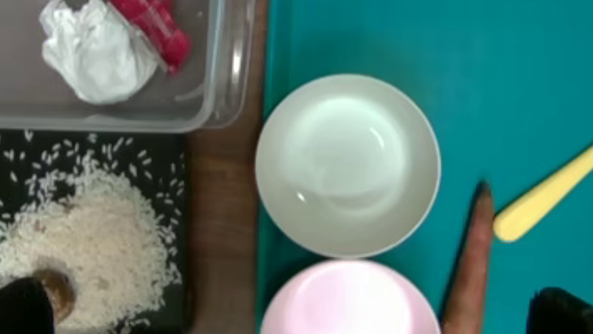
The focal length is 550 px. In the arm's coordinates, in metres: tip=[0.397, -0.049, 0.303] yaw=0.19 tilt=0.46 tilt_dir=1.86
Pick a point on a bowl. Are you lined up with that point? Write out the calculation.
Bowl: at (346, 152)
Spot straight below the gripper: (309, 166)
Offset right in the image ≈ 0.026 m
Offset up in the image ≈ 0.009 m
Image right, in the arm's axes = (cos(yaw), sin(yaw)) = (cos(0.19), sin(0.19)) = (0.982, 0.189)
Image up, in the arm's axes = (-sin(yaw), cos(yaw)) = (-0.189, 0.982)
Move = offset right × image right + offset up × image up = 0.026 × (0.982, 0.189) + 0.009 × (-0.189, 0.982) = (0.024, 0.014) m
New position = tip + move = (0.397, -0.049) + (0.024, 0.014) = (0.421, -0.035) m
Distance to move = √(0.024² + 0.014²) = 0.028 m
Lined up (within 0.02 m)? 0.028 ≥ 0.02, so no
